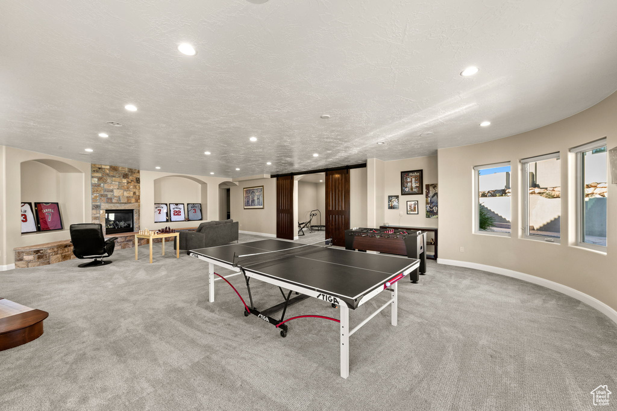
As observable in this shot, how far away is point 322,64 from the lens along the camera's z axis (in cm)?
216

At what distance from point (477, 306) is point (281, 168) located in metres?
6.70

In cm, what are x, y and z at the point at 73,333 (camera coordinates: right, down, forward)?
(-243, 132, 252)

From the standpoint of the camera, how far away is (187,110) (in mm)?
3203

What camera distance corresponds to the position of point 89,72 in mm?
2246

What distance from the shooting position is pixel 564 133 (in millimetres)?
3588

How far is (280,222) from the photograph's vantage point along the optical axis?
9.66m

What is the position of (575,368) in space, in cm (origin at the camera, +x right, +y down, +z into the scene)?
(215, 131, 197)

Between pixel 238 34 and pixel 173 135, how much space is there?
3.17 meters

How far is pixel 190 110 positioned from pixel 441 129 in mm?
3802

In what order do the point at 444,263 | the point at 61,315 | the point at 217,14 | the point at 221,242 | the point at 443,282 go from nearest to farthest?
the point at 217,14 → the point at 61,315 → the point at 443,282 → the point at 444,263 → the point at 221,242

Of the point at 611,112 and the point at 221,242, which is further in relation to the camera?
the point at 221,242

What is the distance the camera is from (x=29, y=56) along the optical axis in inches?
77.9

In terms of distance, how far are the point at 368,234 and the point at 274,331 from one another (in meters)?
2.72

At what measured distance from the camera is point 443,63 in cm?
213

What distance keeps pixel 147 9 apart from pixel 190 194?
9.86 meters

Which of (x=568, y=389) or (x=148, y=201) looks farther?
(x=148, y=201)

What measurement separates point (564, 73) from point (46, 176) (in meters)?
10.4

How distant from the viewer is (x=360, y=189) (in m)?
7.60

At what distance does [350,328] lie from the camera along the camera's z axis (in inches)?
103

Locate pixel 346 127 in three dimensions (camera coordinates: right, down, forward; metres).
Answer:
(0.61, -1.27, 3.99)

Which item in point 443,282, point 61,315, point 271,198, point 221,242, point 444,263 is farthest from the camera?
point 271,198

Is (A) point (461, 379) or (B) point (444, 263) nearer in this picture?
(A) point (461, 379)
